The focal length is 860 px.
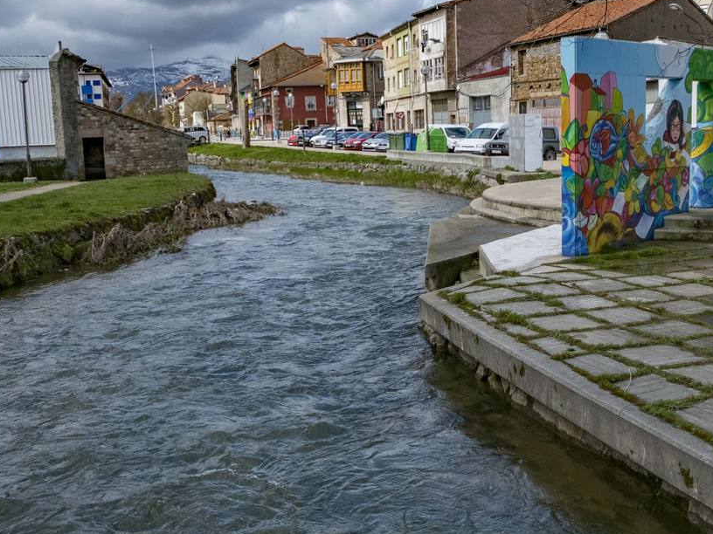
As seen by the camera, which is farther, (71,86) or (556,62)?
(556,62)

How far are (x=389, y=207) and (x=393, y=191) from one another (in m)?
6.48

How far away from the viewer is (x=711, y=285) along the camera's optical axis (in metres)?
8.00

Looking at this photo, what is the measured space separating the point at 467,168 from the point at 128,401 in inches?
925

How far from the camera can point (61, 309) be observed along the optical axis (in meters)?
11.8

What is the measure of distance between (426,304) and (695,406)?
398cm

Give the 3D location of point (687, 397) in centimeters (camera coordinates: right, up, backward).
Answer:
(193, -76, -494)

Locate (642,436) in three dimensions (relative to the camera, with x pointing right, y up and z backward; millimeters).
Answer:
(1574, -935, -4661)

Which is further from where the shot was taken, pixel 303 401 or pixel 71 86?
pixel 71 86

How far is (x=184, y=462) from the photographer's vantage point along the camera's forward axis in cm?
597

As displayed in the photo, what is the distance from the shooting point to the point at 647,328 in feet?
21.6

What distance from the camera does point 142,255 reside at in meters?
16.8

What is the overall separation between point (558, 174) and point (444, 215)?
16.3 ft

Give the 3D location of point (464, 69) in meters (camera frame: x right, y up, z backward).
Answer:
(6.38, 11.68, -50.75)

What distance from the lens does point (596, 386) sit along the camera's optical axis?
540 centimetres

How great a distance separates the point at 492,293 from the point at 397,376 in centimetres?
133

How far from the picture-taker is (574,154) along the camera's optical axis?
9.34m

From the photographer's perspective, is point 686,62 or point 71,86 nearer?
point 686,62

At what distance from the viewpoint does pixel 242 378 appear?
8.01 metres

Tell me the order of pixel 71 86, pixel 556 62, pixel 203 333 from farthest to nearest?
pixel 556 62, pixel 71 86, pixel 203 333

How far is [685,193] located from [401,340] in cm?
496

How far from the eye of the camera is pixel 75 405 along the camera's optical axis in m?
7.43

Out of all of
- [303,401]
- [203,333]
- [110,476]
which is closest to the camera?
[110,476]
